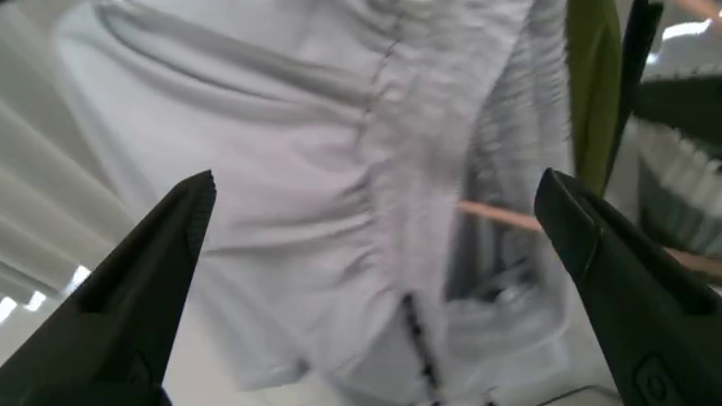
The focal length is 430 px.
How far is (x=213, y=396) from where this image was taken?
128.9cm

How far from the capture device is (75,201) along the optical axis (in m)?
1.401

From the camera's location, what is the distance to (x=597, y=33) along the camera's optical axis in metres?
0.507

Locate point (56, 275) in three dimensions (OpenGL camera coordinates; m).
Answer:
(-1.203, -0.289, -1.595)

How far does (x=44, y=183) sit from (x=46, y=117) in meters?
0.256

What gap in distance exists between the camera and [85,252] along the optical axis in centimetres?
157.4

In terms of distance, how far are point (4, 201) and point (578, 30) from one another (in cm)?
164.7

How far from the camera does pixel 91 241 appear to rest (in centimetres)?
154.9

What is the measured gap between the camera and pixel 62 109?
1.176 meters

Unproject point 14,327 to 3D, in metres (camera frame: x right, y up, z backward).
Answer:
(-1.433, -0.518, -1.662)

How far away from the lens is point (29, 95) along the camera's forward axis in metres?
1.115

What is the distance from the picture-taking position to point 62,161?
1.284m

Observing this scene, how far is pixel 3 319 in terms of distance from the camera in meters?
1.680

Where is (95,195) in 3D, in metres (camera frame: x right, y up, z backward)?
(-0.924, 0.026, -1.411)
